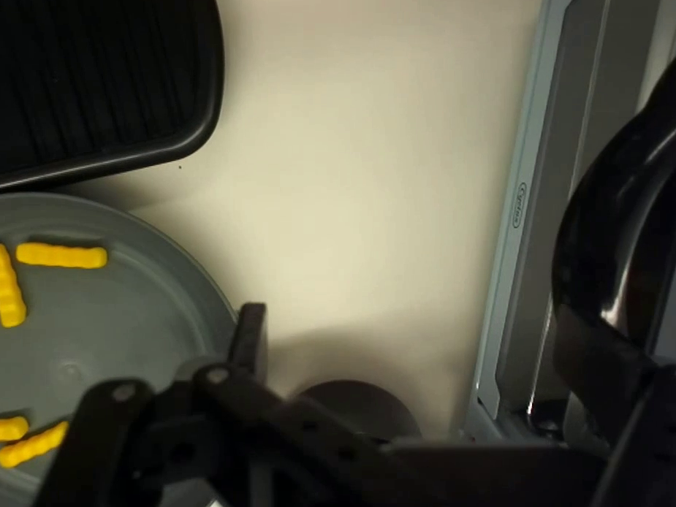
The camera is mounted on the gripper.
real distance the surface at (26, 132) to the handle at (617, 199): 0.325 meters
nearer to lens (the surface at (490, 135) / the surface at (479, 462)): the surface at (479, 462)
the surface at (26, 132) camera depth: 0.324 meters
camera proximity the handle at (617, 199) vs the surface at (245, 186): the handle at (617, 199)
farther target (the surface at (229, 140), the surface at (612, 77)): the surface at (229, 140)
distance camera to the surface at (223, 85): 0.310 meters
